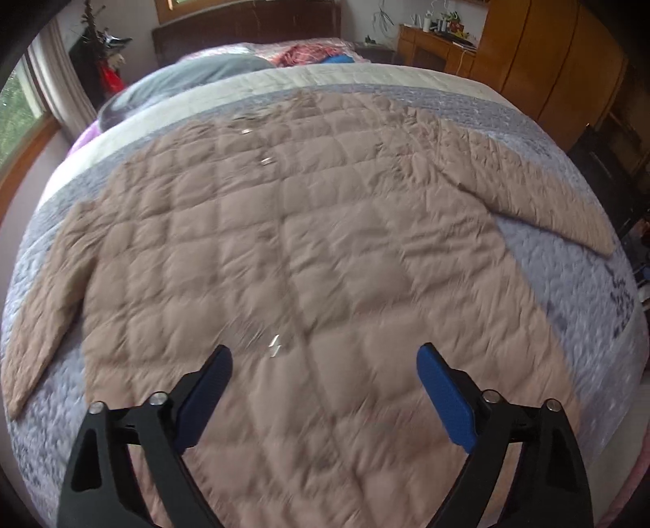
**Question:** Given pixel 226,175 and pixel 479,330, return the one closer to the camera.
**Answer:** Pixel 479,330.

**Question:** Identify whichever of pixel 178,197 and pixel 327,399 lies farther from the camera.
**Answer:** Pixel 178,197.

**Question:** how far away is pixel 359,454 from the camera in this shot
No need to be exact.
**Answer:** About 128mm.

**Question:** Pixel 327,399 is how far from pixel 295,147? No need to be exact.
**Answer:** About 253mm.

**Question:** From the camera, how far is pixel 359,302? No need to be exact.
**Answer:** About 185mm.

